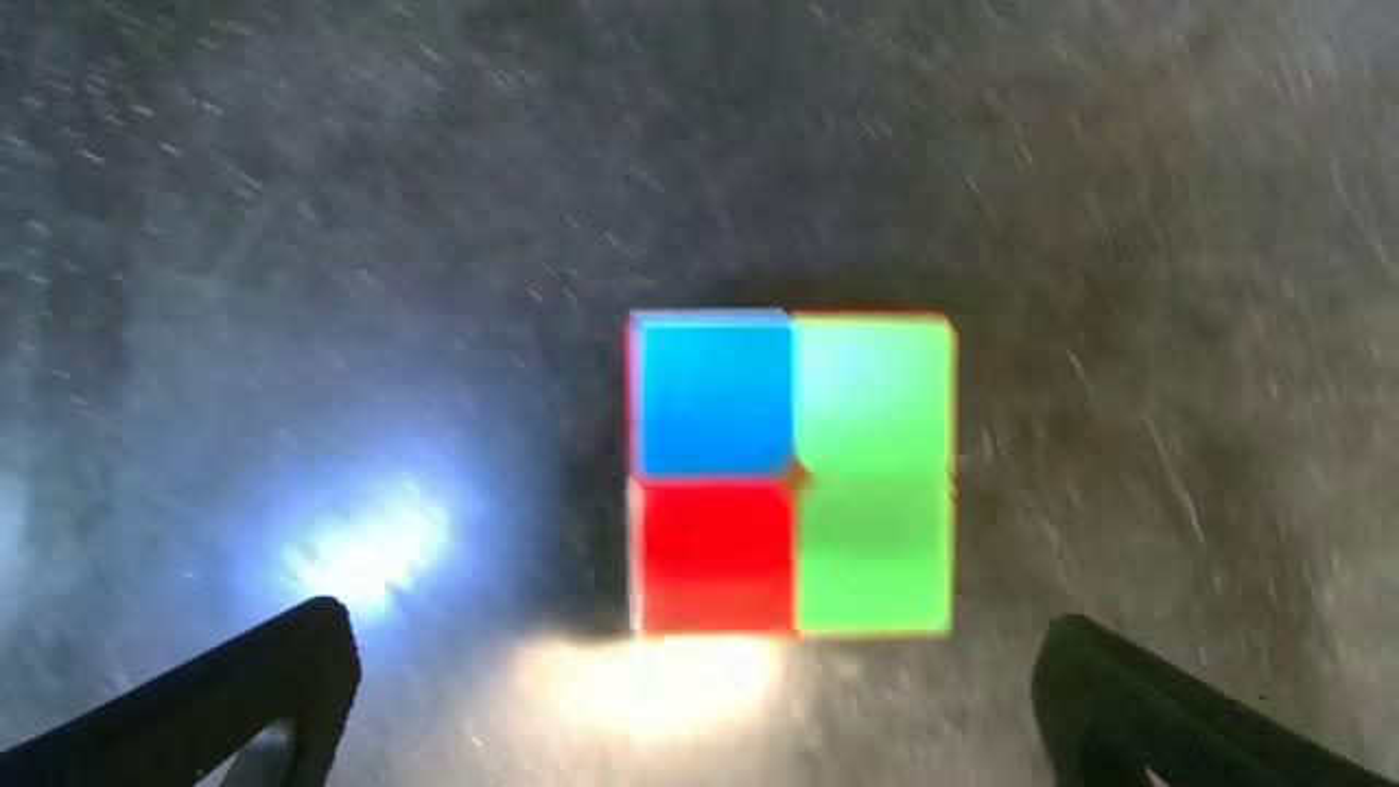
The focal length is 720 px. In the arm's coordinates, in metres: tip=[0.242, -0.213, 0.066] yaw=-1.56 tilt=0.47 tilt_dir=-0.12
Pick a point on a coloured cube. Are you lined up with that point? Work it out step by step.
Coloured cube: at (792, 473)
Going straight down, the gripper lands at: (695, 602)
Error right in the picture ≈ 0.014 m
Error up in the picture ≈ 0.020 m
Picture right, in the arm's axes = (cos(yaw), sin(yaw)) = (cos(-1.56), sin(-1.56)) = (0.011, -1.000)
Picture up, in the arm's axes = (-sin(yaw), cos(yaw)) = (1.000, 0.011)
Move = error right × picture right + error up × picture up = 0.014 × (0.011, -1.000) + 0.020 × (1.000, 0.011) = (0.020, -0.014) m
Target = tip + move = (0.242, -0.213) + (0.020, -0.014) = (0.262, -0.227) m
Distance to move = √(0.020² + (-0.014)²) = 0.024 m
Lined up (within 0.02 m)? 0.024 ≥ 0.02, so no
